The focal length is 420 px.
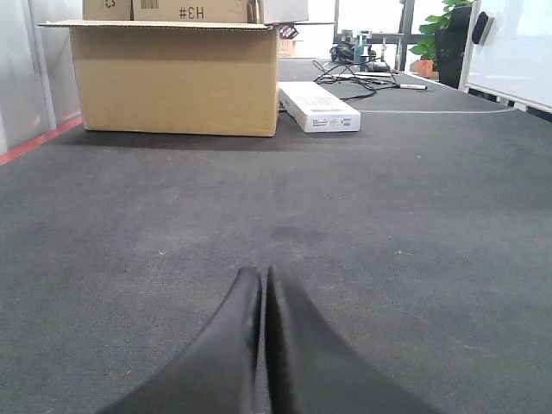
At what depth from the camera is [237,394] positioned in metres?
0.062

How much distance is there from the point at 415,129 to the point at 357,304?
0.783 metres

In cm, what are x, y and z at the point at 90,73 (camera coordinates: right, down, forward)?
(-39.6, -25.8, 96.7)

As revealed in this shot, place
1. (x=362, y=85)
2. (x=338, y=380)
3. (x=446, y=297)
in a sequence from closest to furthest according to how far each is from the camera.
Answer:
(x=338, y=380), (x=446, y=297), (x=362, y=85)

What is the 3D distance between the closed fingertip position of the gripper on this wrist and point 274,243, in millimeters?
404

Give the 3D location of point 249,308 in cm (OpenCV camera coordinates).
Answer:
(-0.4, 2.6, 9.3)

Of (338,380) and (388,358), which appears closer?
(338,380)

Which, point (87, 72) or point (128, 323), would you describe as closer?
point (128, 323)

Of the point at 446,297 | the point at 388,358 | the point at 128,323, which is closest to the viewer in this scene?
the point at 388,358

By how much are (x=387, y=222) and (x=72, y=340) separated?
0.403m

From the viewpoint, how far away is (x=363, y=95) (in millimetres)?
1558

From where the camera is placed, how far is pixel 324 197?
662mm

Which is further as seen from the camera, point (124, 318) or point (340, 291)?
point (340, 291)

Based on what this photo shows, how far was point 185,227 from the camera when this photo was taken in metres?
0.562

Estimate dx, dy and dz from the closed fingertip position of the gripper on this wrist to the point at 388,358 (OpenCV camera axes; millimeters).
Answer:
(98, 107, 227)

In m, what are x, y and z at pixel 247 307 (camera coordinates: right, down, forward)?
(-0.004, 0.026, 0.093)

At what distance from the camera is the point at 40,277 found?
17.76 inches

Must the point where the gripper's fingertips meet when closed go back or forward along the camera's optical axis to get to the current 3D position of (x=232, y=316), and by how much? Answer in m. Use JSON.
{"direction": "back", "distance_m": 0.032}

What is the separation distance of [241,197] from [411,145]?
482 millimetres

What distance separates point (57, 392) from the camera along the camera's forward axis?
0.313 meters

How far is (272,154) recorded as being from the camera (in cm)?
87.7

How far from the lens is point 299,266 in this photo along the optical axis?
0.473 meters

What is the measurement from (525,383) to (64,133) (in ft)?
3.251

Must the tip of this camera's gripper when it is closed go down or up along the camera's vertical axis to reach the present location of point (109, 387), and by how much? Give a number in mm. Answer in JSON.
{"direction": "down", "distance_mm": 117}

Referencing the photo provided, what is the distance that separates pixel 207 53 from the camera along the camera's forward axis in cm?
93.1

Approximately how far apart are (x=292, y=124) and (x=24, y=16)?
0.691m

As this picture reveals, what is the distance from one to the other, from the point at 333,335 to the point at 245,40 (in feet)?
2.969
